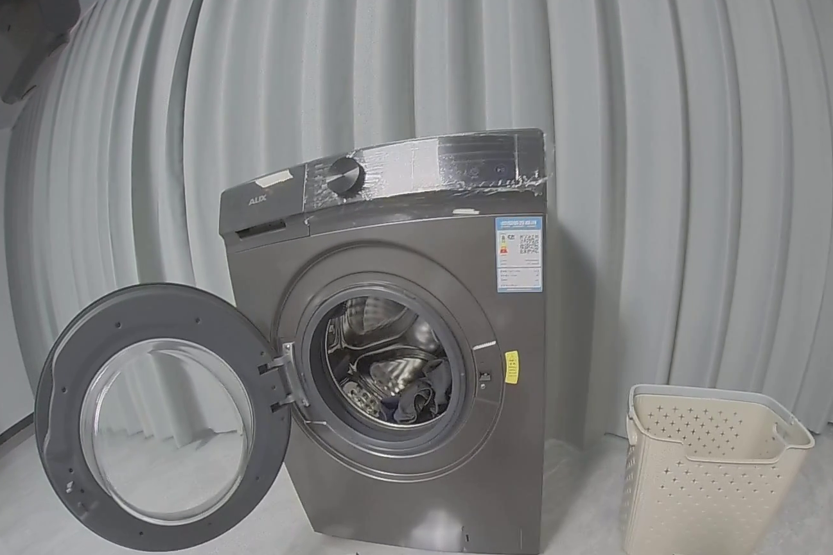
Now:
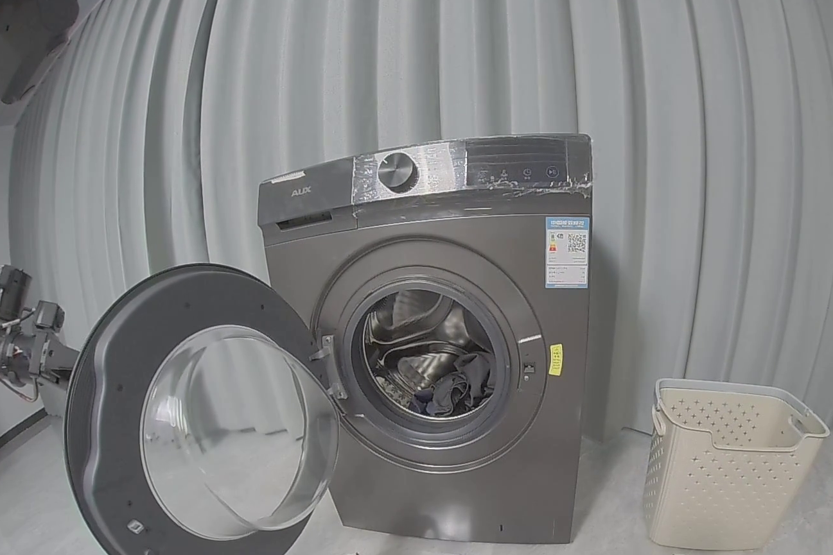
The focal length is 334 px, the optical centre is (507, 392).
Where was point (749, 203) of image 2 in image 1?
[734, 200]
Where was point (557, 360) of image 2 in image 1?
[513, 367]
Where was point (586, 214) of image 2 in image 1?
[539, 213]
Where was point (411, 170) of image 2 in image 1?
[358, 174]
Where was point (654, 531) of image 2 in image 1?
[628, 543]
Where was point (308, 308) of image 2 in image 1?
[267, 315]
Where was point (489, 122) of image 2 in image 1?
[462, 123]
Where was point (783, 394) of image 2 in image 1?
[768, 401]
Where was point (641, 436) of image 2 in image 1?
[622, 442]
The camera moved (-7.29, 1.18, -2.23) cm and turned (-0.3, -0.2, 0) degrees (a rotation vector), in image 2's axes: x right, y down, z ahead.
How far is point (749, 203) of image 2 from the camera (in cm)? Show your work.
In image 1: (734, 200)
Lens distortion: too large to triangulate
Depth ≈ 82.4 cm
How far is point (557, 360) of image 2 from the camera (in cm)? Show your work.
In image 1: (513, 367)
Lens distortion: small
Corrected for the turn = (513, 367) rotated by (0.3, 0.2, 0) degrees = (514, 365)
Disparity in x = 514 - 557 = -43 px
Pixels from centre = 514 - 507 = 7 px
Depth = (focal length · move right - pixels from centre · move ahead) / disparity = (334 · (-7.29) - 7 · (-2.23)) / (-43) = (-2434.86 - (-15.61)) / (-43) = -2419.25 / (-43) = 56.3 cm
